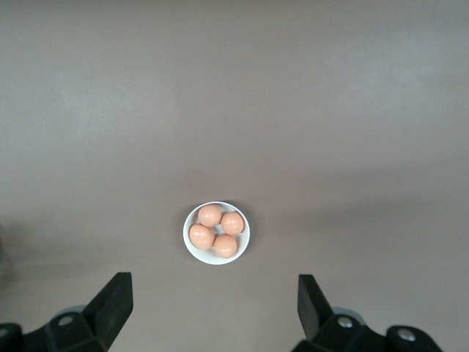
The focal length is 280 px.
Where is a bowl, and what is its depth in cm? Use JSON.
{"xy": [209, 257], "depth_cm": 52.3}
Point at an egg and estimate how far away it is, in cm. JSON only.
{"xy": [209, 213], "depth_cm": 49.3}
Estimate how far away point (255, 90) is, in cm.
50.9
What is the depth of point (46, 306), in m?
0.575
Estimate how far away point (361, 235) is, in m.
0.559
